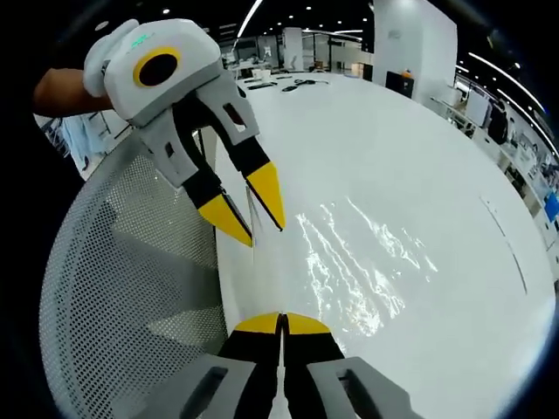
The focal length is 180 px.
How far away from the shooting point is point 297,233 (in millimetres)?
229

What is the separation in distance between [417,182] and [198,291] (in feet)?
1.334

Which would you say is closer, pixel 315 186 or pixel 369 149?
pixel 315 186

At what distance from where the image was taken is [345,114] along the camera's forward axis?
18.70 inches

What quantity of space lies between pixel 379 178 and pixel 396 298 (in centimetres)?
20.7

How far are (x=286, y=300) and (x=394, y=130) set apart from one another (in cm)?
54.7

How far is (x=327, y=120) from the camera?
0.443 metres

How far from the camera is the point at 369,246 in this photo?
210 mm

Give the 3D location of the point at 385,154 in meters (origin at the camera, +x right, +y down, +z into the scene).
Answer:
(0.228, -0.152, 0.332)

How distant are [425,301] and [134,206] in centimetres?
37.1

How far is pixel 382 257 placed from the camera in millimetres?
199

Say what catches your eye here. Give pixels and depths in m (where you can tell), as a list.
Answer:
- bag [358, 270]: 0.193 m
- mesh chair [131, 288]

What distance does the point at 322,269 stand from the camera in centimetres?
19.8

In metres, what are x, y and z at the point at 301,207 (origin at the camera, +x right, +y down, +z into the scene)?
(0.029, -0.024, 0.253)

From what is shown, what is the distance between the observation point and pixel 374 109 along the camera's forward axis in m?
0.536

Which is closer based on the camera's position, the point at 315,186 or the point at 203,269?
the point at 203,269

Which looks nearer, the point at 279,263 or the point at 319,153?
the point at 279,263

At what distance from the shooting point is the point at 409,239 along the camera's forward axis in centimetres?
21.0
